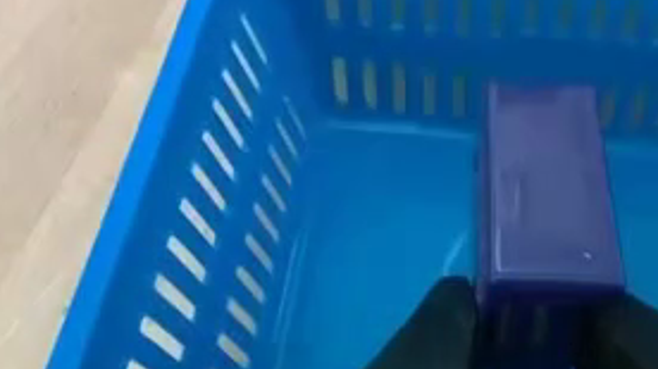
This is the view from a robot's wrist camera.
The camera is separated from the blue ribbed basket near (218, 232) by 148 mm.
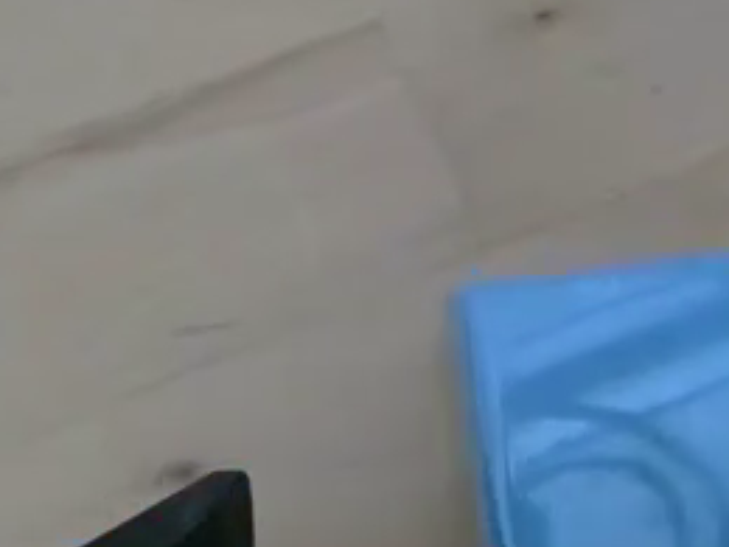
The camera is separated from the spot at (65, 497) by 140 mm.
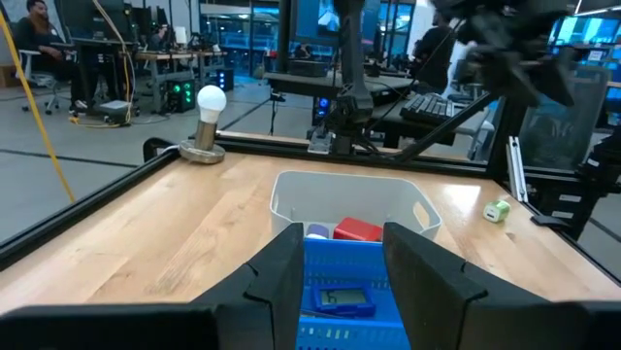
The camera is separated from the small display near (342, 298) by 317 mm.
